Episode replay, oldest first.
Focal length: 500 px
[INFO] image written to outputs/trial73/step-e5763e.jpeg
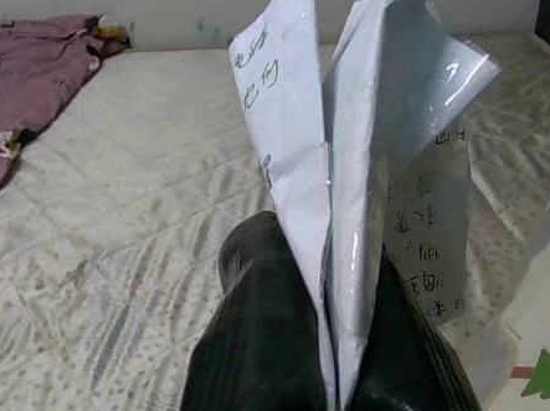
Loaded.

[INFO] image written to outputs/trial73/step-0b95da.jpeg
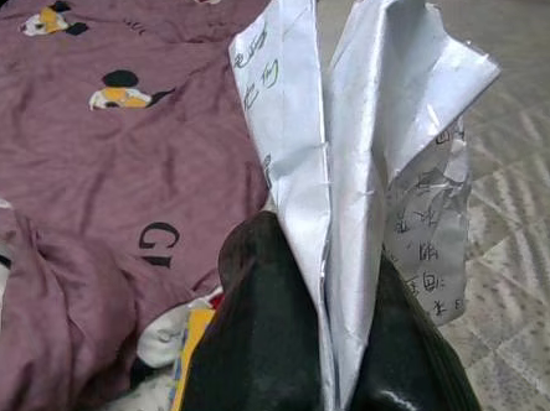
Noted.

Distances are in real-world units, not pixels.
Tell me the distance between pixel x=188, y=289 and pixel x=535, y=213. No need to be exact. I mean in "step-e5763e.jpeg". 49 cm
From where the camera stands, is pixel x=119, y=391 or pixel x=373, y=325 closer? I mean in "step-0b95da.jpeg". pixel x=373, y=325
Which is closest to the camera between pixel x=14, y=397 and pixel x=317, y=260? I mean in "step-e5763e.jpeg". pixel x=317, y=260
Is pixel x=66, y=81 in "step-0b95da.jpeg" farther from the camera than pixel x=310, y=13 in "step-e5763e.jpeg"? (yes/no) yes
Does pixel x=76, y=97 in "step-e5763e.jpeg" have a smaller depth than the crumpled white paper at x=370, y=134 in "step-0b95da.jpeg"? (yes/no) no
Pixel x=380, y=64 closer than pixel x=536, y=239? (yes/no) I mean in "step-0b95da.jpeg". yes
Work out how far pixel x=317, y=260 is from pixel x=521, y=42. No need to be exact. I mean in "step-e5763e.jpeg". 134 cm
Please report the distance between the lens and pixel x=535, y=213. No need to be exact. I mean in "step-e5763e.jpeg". 71 cm
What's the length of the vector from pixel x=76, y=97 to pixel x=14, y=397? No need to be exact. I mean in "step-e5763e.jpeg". 79 cm
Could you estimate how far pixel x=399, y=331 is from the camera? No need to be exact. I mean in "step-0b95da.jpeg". 6 cm
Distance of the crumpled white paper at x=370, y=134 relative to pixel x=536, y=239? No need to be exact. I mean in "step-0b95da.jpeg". 65 cm
